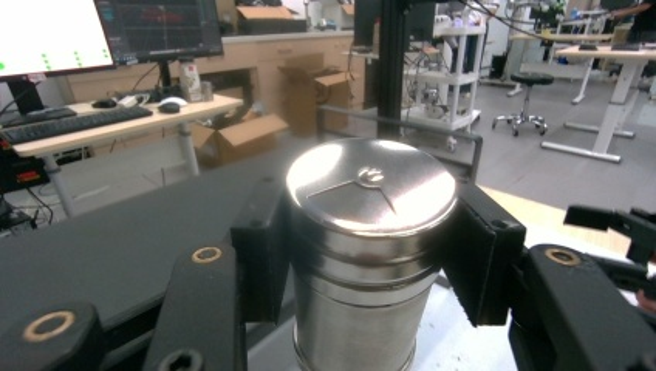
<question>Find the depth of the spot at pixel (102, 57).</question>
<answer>1.35 m</answer>
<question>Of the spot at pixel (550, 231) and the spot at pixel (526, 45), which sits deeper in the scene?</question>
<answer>The spot at pixel (526, 45)</answer>
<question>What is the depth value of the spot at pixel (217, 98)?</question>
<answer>1.53 m</answer>
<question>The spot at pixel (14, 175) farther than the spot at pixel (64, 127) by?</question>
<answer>1.03 m</answer>
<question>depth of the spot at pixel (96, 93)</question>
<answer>2.05 m</answer>
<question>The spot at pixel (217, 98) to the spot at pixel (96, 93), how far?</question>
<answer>1.06 m</answer>
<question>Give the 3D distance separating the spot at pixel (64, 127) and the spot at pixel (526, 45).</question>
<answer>5.20 m</answer>
